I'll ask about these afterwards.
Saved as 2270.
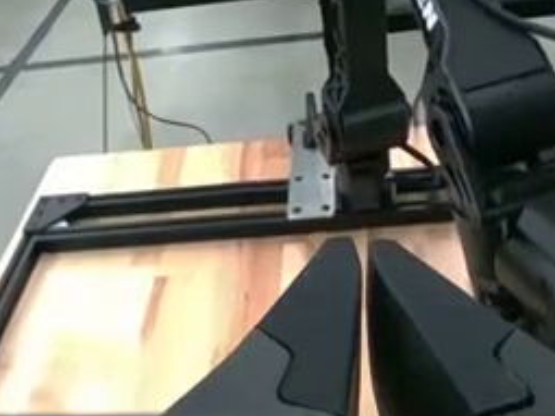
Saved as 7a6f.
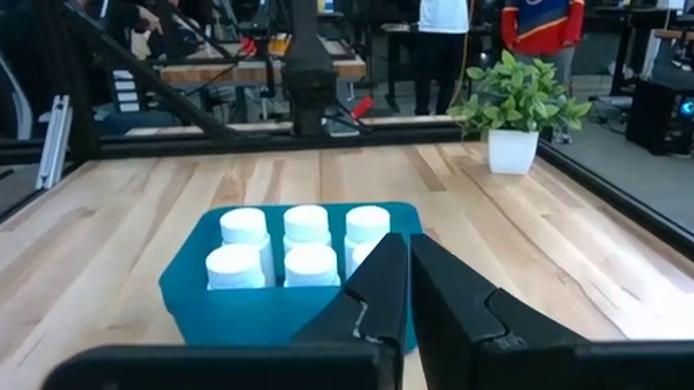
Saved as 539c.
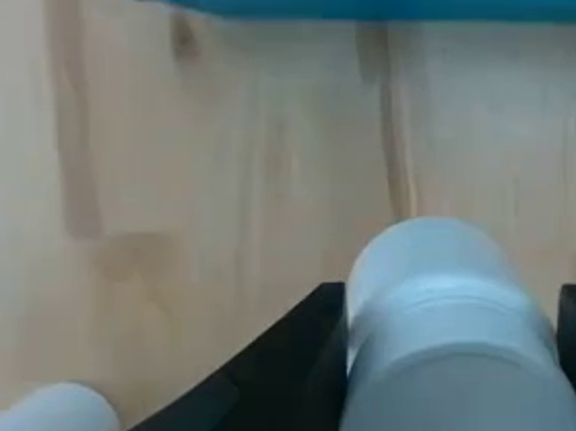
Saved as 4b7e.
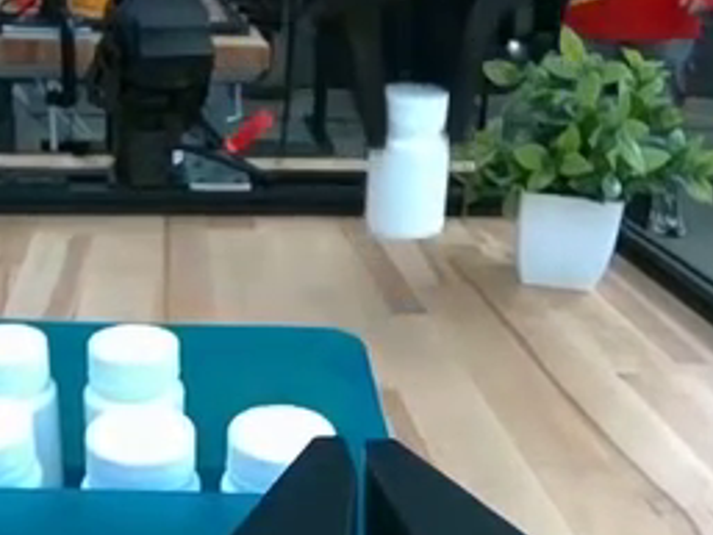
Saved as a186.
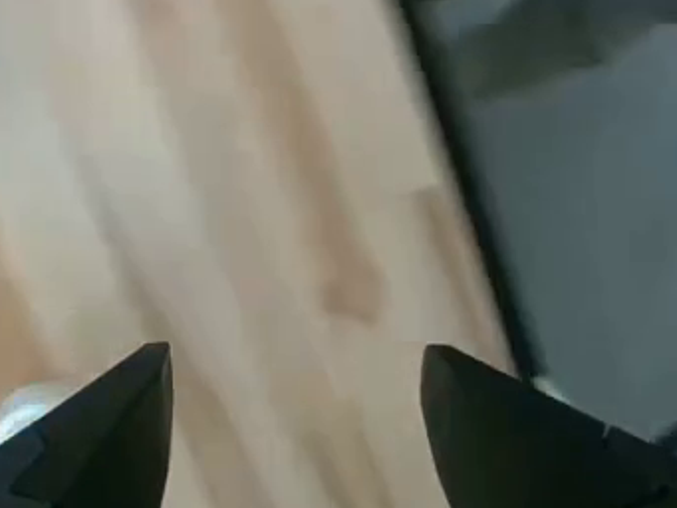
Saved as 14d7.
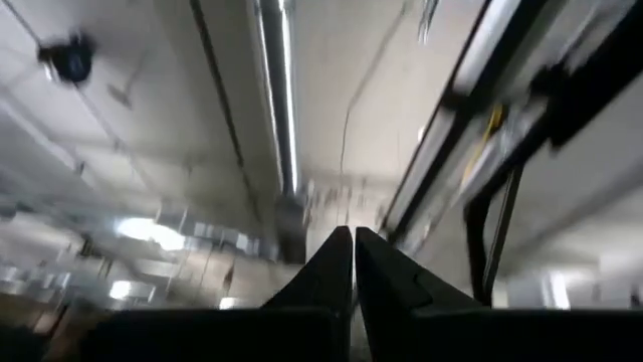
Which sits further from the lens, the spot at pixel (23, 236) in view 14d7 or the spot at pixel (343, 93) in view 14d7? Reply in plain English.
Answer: Looking at the spot at pixel (343, 93) in view 14d7 and the spot at pixel (23, 236) in view 14d7, the one further back is the spot at pixel (23, 236) in view 14d7.
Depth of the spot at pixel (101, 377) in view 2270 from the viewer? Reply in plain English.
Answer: Looking through the camera, the spot at pixel (101, 377) in view 2270 is about 65.5 centimeters away.
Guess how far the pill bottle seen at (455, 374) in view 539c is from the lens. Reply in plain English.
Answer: The z-distance from the camera to the pill bottle seen at (455, 374) in view 539c is 8.7 centimeters.
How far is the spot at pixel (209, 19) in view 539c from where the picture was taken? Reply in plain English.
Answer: The distance from the camera to the spot at pixel (209, 19) in view 539c is 23.8 centimeters.
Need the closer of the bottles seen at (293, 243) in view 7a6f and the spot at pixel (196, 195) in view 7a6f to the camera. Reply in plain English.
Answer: When the bottles seen at (293, 243) in view 7a6f and the spot at pixel (196, 195) in view 7a6f are compared by distance to the camera, the closer is the bottles seen at (293, 243) in view 7a6f.
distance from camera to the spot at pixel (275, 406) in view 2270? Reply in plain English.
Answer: The spot at pixel (275, 406) in view 2270 sits 6.0 centimeters from the camera.
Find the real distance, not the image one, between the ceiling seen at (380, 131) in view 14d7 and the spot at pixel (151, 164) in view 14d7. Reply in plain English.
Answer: In the real scene, the ceiling seen at (380, 131) in view 14d7 and the spot at pixel (151, 164) in view 14d7 are separated by 260.3 centimeters, point to point.
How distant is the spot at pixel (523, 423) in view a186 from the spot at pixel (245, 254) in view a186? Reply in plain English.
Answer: The segment joining the spot at pixel (245, 254) in view a186 and the spot at pixel (523, 423) in view a186 has a length of 24.9 centimeters.
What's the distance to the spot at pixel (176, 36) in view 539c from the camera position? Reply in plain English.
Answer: Relative to the camera, the spot at pixel (176, 36) in view 539c sits at a depth of 24.0 centimeters.
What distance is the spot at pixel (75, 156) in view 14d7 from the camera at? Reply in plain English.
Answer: The spot at pixel (75, 156) in view 14d7 sits 364.7 centimeters from the camera.
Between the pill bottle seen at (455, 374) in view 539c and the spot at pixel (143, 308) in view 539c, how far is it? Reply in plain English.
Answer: The real-world distance between the spot at pixel (143, 308) in view 539c and the pill bottle seen at (455, 374) in view 539c is approximately 17.9 centimeters.
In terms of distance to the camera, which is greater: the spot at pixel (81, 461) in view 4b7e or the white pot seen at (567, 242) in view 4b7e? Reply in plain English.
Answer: Checking the spot at pixel (81, 461) in view 4b7e against the white pot seen at (567, 242) in view 4b7e, the farther from the camera turns out to be the white pot seen at (567, 242) in view 4b7e.
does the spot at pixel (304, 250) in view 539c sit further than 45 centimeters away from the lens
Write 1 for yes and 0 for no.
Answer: 0
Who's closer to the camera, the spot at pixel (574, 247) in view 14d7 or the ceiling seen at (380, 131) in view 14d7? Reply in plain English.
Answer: For the spot at pixel (574, 247) in view 14d7 versus the ceiling seen at (380, 131) in view 14d7, closer to the camera is the ceiling seen at (380, 131) in view 14d7.
